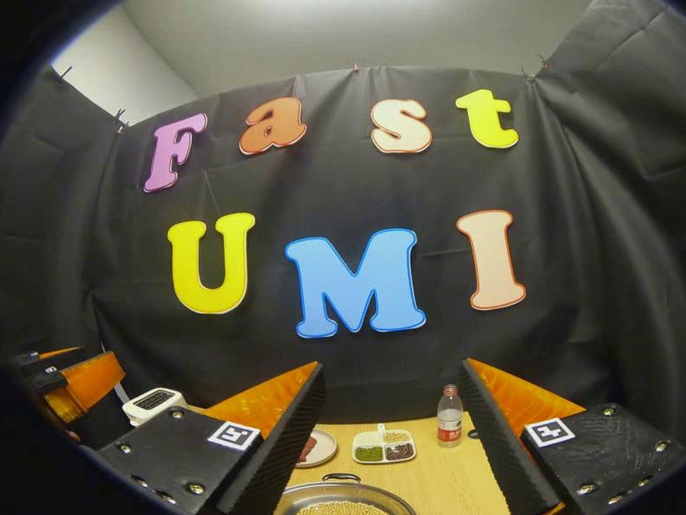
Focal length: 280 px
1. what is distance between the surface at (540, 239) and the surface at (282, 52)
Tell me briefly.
It comes to 182.7 cm.
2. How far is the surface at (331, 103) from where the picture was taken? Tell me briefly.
It's about 79.0 cm away.
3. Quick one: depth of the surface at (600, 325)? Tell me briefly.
It's about 48.5 cm away.
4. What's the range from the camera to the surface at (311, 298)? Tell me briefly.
Its depth is about 73.9 cm.
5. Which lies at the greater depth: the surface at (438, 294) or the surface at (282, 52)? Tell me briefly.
The surface at (282, 52) is the more distant one.
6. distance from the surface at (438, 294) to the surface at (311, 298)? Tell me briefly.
I get 34.2 cm.
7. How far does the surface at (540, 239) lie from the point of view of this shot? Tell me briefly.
Looks like 63.6 cm.
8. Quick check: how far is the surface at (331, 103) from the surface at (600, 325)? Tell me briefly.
Close to 113.4 cm.
